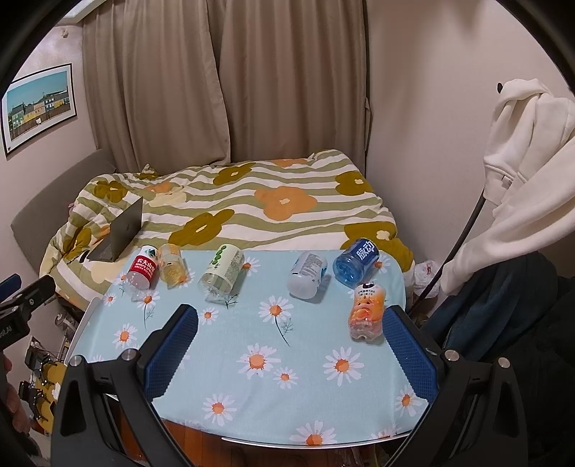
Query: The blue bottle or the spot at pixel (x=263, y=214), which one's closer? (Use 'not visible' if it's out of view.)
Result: the blue bottle
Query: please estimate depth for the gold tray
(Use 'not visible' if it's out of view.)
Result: not visible
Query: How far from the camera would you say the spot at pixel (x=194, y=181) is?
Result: 50.4 in
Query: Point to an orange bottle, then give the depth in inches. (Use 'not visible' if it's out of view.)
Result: (x=367, y=311), 12.3 in
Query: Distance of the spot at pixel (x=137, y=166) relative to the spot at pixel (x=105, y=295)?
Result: 62.9 in
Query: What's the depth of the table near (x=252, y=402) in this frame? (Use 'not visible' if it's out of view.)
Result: 10.3 in
